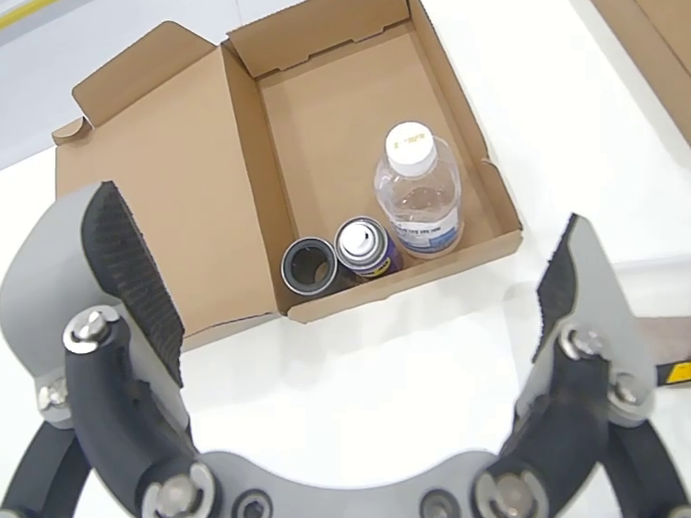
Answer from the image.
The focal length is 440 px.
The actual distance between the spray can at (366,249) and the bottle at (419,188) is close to 0.073 m.
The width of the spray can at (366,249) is 0.041 m.
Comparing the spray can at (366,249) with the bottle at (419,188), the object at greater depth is the spray can.
